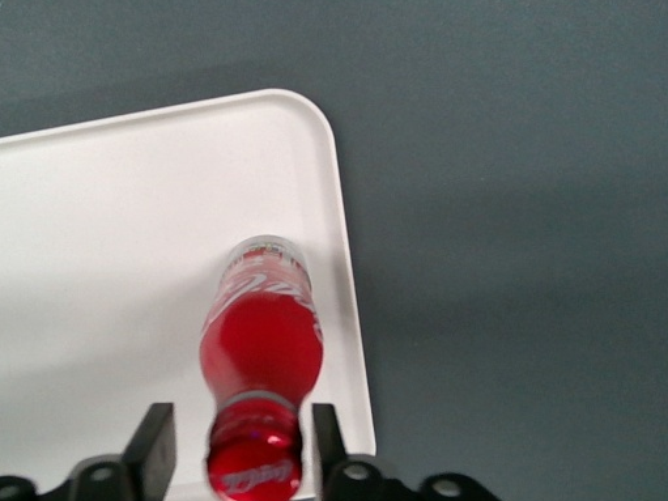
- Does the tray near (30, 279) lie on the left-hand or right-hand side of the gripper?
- It's left for the tray near (30, 279).
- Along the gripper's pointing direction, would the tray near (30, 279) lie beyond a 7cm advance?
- yes
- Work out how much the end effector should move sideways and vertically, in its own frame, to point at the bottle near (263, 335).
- You'd move 0.8cm right and 2.2cm up.
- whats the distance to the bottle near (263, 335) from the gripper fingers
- I'd put it at 3.6cm.
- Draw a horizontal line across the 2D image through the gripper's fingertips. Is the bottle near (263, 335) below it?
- No.
